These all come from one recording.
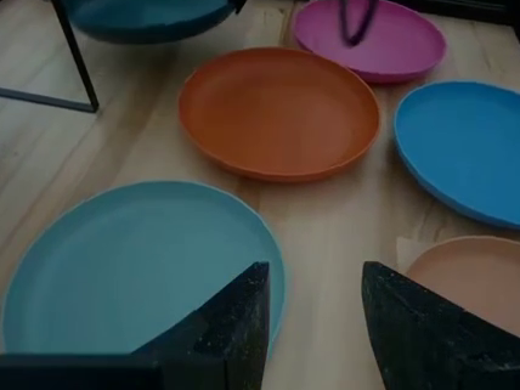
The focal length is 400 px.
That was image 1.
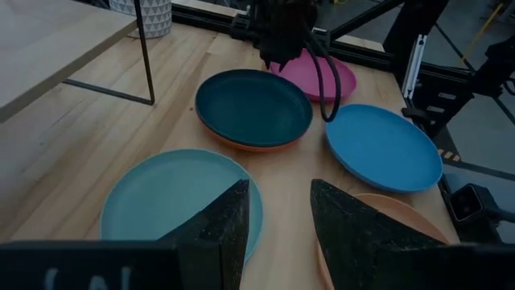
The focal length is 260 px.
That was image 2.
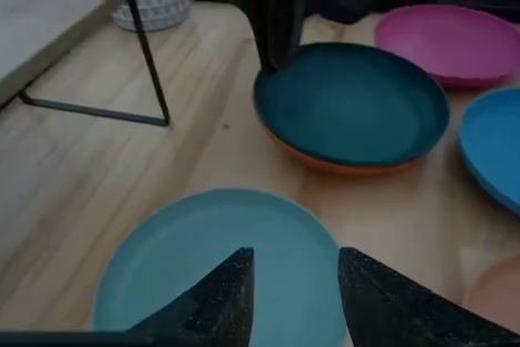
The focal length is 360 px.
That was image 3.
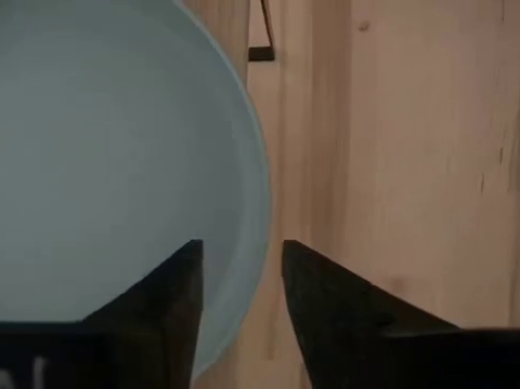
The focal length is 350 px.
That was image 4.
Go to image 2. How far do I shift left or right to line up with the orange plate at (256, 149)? Left by 1.6 cm.
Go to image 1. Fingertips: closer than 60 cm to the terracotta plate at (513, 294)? Yep.
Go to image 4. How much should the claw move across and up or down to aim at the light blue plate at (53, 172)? Left by 8.2 cm and up by 1.4 cm.
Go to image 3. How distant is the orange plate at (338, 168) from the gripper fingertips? About 23.7 cm.
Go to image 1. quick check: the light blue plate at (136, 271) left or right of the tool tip Left.
